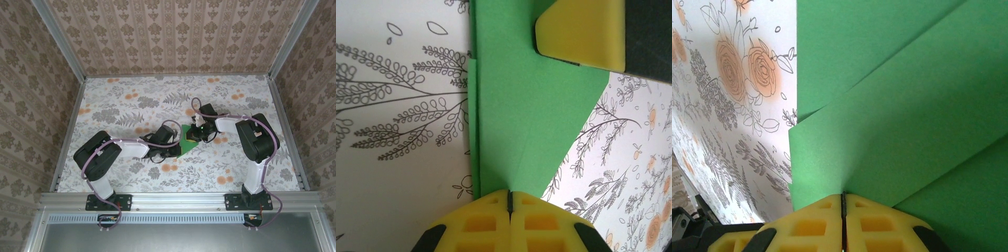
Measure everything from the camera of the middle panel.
In camera coordinates, the paper @ (530, 105) has a depth of 10 centimetres.
Measured from the camera, point (565, 108) is 11 centimetres away.
From the viewpoint of this photo, point (587, 35) is 7 centimetres away.
Point (646, 210) is at a depth of 21 centimetres.
